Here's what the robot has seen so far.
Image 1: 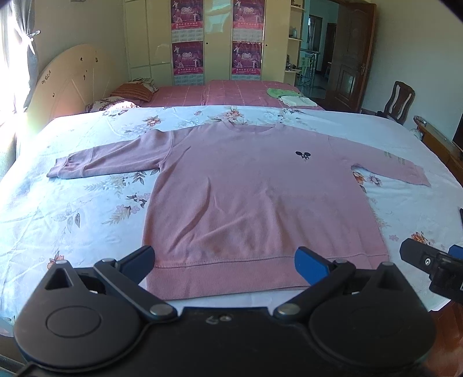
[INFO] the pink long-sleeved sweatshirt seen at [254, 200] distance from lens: 43.4 centimeters
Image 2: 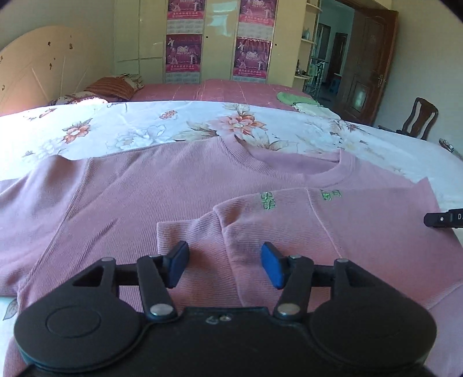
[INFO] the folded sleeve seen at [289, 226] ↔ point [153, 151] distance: 18.4 centimeters
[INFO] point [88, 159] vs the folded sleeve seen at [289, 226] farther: point [88, 159]
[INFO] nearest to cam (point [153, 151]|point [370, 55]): point [153, 151]
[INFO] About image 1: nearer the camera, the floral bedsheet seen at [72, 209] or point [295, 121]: the floral bedsheet seen at [72, 209]
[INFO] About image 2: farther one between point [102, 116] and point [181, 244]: point [102, 116]
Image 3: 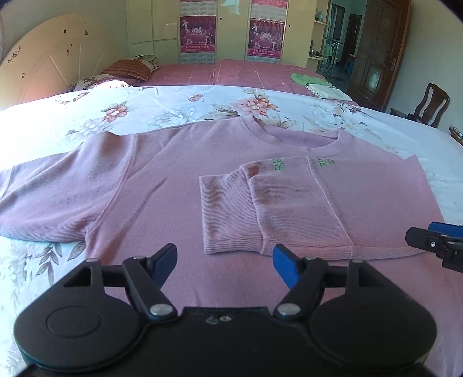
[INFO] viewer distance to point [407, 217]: 22.4 centimeters
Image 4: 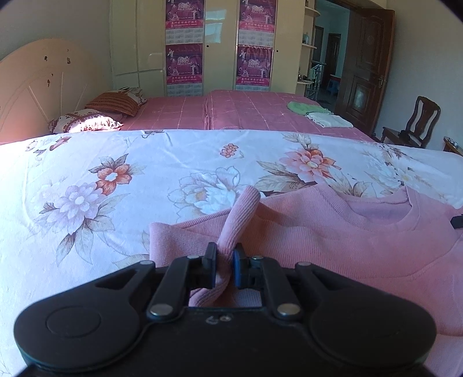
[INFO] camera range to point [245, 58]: 196.0 centimeters
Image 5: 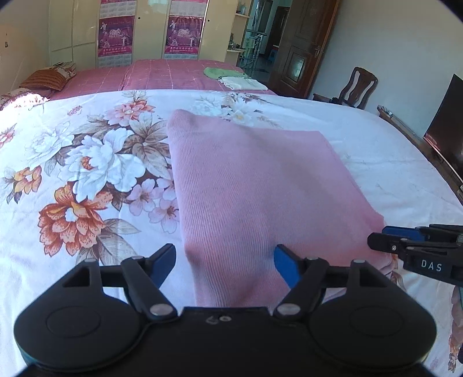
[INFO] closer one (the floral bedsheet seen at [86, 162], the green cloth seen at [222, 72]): the floral bedsheet
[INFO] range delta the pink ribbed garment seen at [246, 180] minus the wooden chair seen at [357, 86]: -172.5 centimeters
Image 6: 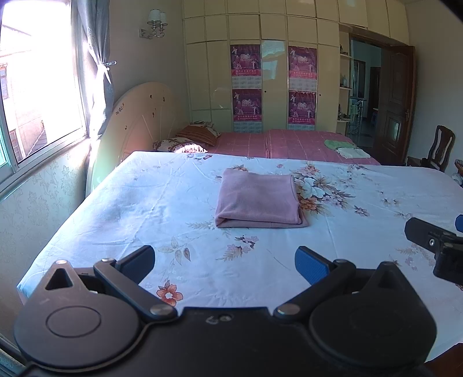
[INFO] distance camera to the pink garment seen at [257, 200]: 60.5 centimeters
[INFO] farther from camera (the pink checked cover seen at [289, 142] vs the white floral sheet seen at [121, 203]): the pink checked cover
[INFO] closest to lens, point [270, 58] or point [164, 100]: point [164, 100]
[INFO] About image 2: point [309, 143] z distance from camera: 31.8 centimeters
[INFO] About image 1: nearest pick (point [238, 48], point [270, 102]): point [270, 102]
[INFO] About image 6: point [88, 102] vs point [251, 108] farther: point [251, 108]
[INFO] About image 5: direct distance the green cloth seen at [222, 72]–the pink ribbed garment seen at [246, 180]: 147.5 centimeters
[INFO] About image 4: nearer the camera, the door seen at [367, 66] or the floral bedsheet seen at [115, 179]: the floral bedsheet
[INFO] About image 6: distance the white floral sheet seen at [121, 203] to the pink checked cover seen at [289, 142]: 167.3 centimeters
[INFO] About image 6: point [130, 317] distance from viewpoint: 5.3 centimeters
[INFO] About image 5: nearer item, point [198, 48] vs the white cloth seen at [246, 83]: the white cloth seen at [246, 83]
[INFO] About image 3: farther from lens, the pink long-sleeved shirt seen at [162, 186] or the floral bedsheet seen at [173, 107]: the floral bedsheet
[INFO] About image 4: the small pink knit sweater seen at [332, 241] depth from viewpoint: 18.6 centimeters
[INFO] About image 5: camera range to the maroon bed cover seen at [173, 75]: 124.8 centimeters
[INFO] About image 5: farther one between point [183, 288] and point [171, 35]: point [171, 35]
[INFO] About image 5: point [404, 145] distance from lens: 55.3 centimeters
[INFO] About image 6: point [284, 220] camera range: 55.5 centimeters
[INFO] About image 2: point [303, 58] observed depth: 228.3 centimeters
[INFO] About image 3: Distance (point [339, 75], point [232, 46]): 287.5 centimeters
